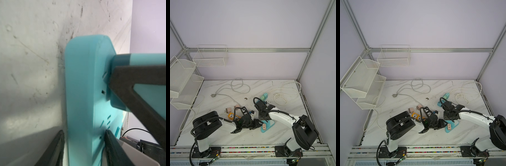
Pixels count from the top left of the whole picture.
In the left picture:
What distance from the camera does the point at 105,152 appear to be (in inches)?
3.93

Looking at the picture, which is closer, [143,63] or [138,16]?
[143,63]

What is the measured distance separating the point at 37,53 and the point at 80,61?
1.25 inches

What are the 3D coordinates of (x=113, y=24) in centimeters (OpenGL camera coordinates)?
(6.6, 11.8, -20.3)

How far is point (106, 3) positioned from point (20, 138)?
0.208 metres

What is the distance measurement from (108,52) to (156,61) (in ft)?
0.104

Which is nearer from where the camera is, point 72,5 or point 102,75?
point 102,75

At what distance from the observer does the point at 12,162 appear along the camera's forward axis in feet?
0.210

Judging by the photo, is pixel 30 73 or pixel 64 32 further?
pixel 64 32

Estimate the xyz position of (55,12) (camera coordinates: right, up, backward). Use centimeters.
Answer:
(-2.2, 5.4, -7.8)

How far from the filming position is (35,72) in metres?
0.070

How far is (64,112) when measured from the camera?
101 millimetres

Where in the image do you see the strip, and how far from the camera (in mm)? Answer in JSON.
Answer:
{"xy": [81, 86], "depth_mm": 72}

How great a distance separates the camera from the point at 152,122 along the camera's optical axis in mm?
55

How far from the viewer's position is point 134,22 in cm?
44.4

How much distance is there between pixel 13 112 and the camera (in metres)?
0.061

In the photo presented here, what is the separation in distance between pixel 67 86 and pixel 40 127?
38mm

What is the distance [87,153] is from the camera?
8.4cm
